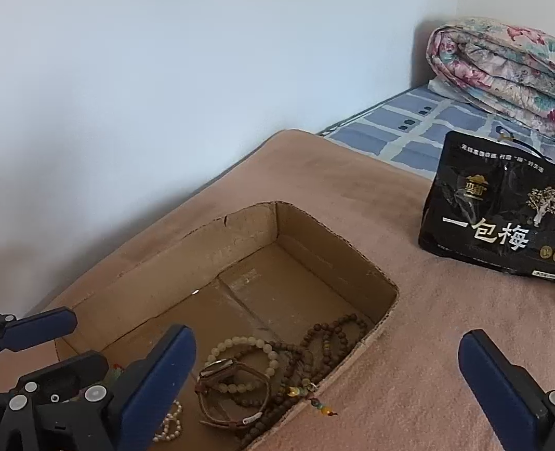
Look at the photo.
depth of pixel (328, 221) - 40.0cm
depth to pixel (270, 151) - 51.6cm
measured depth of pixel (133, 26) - 28.1cm
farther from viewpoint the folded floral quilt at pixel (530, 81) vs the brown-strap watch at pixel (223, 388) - the folded floral quilt
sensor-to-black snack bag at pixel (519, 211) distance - 27.6cm
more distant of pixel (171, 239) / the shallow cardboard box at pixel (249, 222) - pixel (171, 239)
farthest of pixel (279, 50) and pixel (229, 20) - pixel (279, 50)
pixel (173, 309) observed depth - 30.0cm
